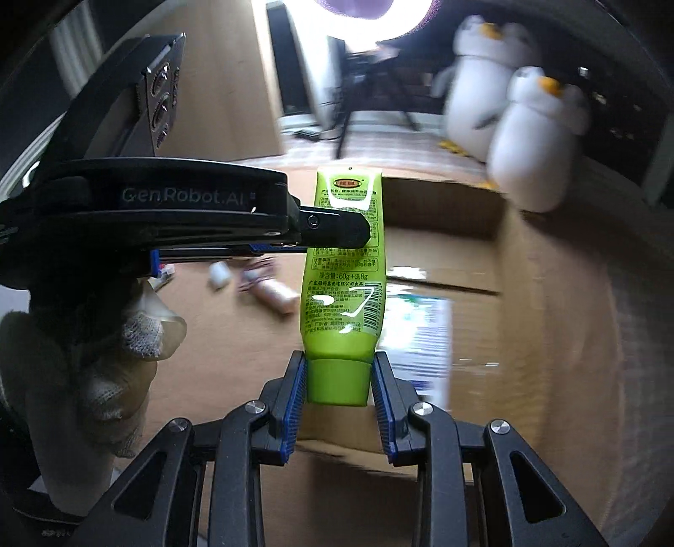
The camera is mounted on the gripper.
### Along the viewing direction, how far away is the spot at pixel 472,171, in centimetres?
about 34.6 cm

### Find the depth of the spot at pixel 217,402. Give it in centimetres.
about 22.2 cm

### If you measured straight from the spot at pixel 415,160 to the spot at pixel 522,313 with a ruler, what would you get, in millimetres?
about 302 mm

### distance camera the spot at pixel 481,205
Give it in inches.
about 9.4 in

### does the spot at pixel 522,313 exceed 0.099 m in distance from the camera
yes

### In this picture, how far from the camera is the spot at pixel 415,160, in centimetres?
about 37.6 cm

